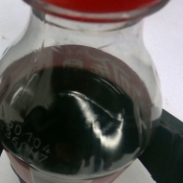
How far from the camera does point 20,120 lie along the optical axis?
0.068 meters

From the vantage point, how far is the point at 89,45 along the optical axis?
67mm

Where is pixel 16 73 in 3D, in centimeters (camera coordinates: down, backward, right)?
(-0.7, -7.1, -2.7)

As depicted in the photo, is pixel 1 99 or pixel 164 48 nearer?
pixel 1 99

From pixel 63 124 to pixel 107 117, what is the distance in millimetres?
15

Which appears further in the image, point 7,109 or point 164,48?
point 164,48

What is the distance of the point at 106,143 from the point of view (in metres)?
0.071

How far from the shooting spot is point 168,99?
261 millimetres

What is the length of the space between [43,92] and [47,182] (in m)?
0.035

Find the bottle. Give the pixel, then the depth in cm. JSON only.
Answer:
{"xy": [75, 129], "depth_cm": 6.8}

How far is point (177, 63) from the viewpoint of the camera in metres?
0.304

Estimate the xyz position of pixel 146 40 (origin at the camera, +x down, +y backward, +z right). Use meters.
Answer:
(-0.073, -0.328, 0.076)

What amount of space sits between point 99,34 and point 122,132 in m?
0.033

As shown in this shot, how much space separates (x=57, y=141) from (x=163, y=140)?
0.042 meters

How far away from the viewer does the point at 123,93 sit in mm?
73

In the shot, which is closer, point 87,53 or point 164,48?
point 87,53

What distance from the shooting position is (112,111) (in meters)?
0.071

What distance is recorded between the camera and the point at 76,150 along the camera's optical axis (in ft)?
0.225
